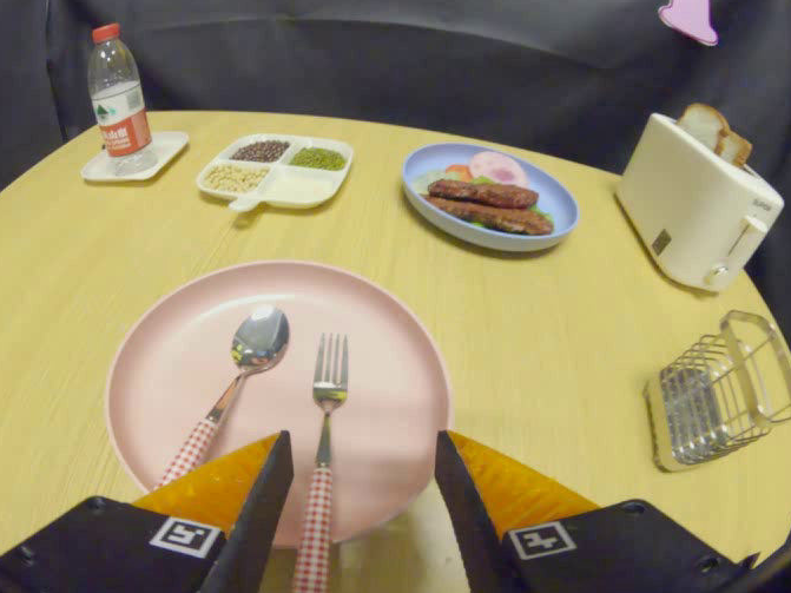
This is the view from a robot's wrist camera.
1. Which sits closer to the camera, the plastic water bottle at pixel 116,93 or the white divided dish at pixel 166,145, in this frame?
The plastic water bottle
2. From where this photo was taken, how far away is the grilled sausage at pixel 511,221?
13.2 inches
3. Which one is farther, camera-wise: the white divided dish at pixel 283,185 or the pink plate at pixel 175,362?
The white divided dish
